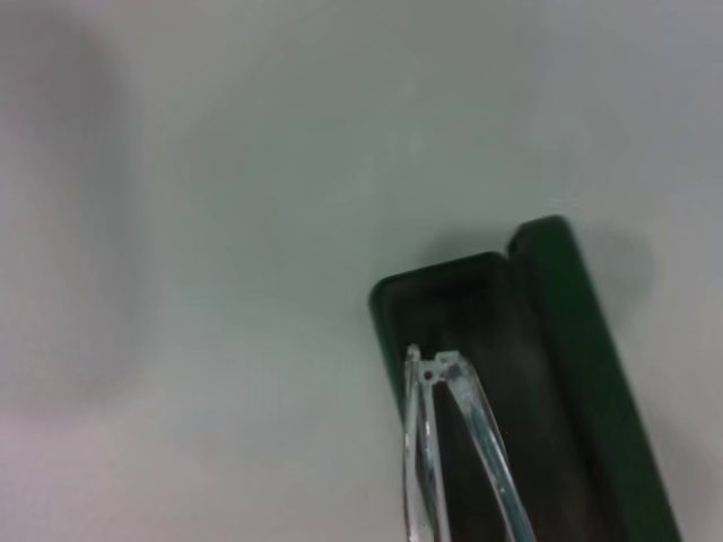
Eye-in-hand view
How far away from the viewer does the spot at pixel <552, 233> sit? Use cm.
23.4
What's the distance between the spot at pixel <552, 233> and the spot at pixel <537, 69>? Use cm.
15.2
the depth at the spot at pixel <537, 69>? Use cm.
35.3
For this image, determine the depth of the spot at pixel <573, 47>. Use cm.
36.1
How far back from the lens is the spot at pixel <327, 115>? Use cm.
32.1
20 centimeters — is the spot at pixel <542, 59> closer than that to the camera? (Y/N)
N
